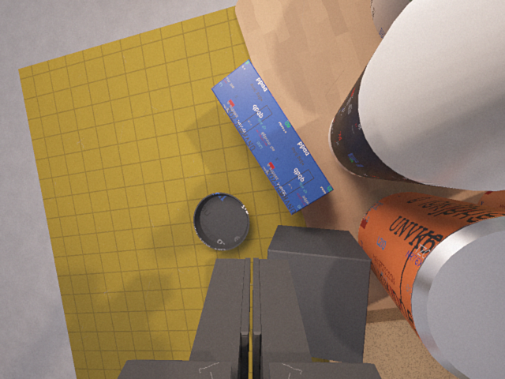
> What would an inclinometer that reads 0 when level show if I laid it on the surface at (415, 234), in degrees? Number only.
90
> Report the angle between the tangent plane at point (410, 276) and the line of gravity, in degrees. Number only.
0
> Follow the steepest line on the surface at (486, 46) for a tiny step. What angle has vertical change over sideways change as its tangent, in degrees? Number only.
62
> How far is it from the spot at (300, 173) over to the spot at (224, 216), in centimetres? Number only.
9
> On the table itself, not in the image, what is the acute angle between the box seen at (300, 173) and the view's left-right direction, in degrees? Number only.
57
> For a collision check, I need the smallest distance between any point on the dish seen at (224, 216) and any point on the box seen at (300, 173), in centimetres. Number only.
4
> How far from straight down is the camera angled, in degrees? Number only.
12
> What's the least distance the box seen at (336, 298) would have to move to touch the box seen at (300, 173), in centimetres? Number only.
2
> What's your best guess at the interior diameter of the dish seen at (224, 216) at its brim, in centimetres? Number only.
5
